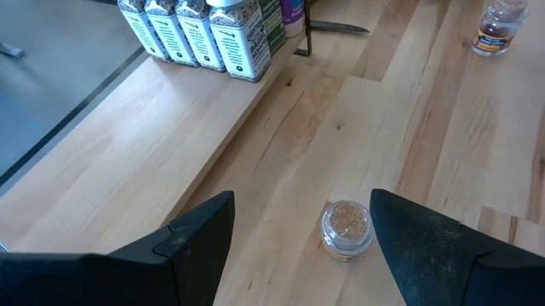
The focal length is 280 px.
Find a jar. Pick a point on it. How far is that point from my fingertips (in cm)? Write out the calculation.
Where the fingertips would meet: at (299, 203), depth ~ 11.0 cm
Jar: at (237, 25), depth ~ 26.7 cm
Forward = object depth - fingertip depth = 26.7 - 11.0 = 15.7 cm
Right of the fingertips ~ -4.6 cm
Down from the fingertips ~ -14.6 cm
Total distance = sqrt(forward**2 + right**2 + down**2) = sqrt(15.7**2 + (-4.6)**2 + (-14.6)**2) = 21.9 cm
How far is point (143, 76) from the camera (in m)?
0.373
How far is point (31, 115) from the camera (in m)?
1.802
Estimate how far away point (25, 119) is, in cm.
178.4
